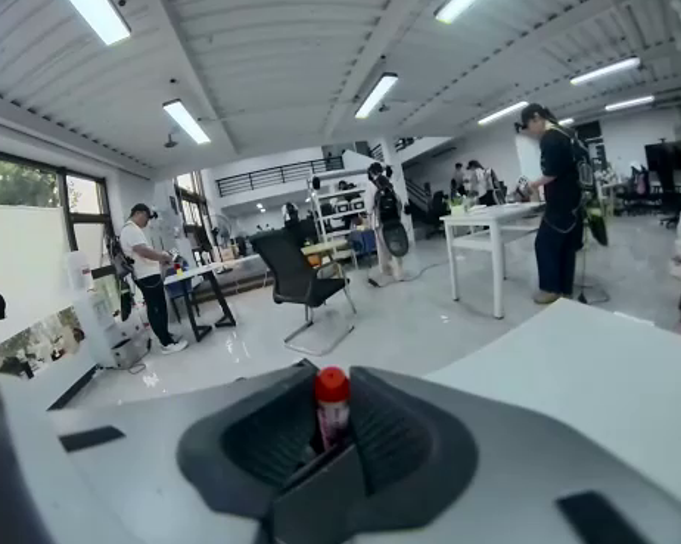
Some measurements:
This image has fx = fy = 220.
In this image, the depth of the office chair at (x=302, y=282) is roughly 1.61 m.
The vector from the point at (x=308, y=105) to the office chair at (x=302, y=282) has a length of 3.15 m.
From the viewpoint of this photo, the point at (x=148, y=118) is 2.02 m away.
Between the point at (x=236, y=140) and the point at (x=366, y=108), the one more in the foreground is the point at (x=366, y=108).
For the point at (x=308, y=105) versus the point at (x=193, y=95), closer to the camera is the point at (x=193, y=95).
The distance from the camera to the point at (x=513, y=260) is 2.55 m.
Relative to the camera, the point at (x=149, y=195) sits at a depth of 3.47 m.
